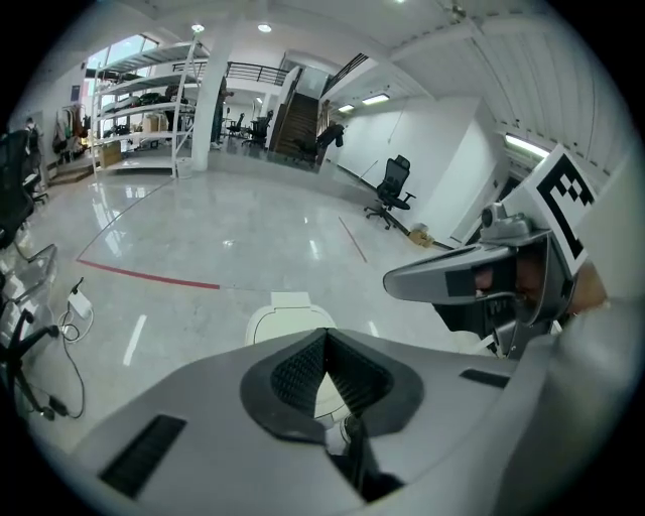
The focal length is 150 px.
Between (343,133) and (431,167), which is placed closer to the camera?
(431,167)

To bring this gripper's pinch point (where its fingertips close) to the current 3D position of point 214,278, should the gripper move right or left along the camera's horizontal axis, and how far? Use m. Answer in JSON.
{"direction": "left", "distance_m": 0.616}

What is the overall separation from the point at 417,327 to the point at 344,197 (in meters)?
2.541

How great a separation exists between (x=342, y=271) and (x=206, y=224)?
3.808 ft

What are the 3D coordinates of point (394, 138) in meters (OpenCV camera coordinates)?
(1.665, -2.773, 2.834)

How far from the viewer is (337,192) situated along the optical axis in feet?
9.076

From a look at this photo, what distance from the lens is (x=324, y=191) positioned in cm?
270.7

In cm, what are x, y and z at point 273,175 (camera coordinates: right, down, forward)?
(-85.2, -138.3, 234.8)

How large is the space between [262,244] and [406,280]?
1.110m

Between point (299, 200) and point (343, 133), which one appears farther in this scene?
point (343, 133)

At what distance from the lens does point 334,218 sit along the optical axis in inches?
75.99

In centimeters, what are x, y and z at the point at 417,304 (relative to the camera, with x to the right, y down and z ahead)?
(81.5, 41.9, 115.8)

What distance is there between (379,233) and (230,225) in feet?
6.102

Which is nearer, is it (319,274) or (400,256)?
(319,274)

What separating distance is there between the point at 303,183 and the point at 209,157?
1.699 m

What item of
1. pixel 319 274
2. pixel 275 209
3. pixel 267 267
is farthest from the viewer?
pixel 275 209

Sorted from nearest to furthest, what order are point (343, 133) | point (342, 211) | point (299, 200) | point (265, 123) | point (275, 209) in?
point (275, 209) < point (299, 200) < point (342, 211) < point (343, 133) < point (265, 123)

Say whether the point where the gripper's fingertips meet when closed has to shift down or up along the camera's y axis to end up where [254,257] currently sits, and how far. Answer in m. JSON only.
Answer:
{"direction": "up", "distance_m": 0.047}

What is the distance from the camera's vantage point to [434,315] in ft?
3.691

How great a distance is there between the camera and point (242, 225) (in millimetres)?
1177

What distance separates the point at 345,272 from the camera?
3.827ft

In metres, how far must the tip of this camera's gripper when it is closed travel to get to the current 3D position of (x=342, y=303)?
0.858

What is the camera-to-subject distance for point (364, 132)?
154.55 inches

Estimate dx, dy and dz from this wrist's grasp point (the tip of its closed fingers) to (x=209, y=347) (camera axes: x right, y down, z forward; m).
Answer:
(-0.485, 0.326, 0.379)

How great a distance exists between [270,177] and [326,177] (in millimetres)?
977

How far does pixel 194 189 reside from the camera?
135.9 cm

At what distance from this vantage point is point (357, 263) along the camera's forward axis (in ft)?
4.329
